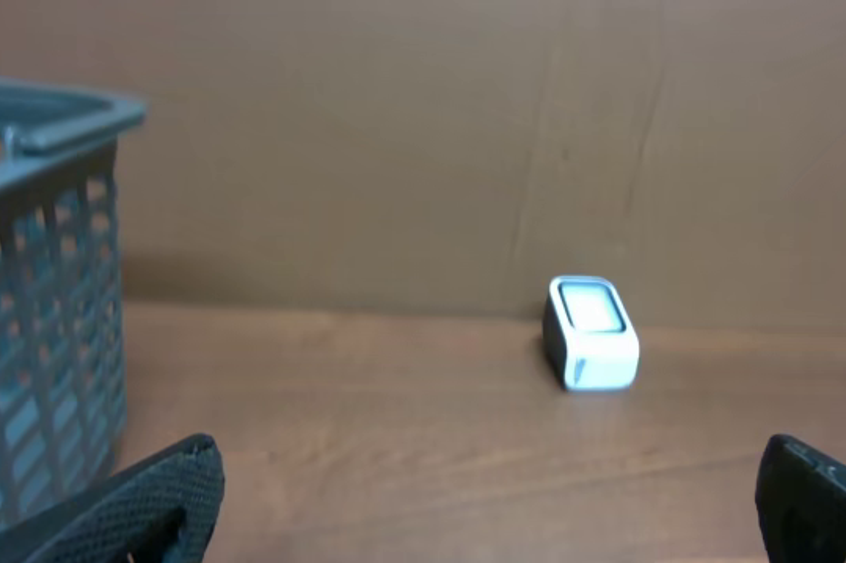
Robot, how far forward along the gripper's axis is the basket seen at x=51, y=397 from your fingertips?

152 millimeters or so.

Should the end effector go left or right so it's aligned with the basket?

The answer is left.

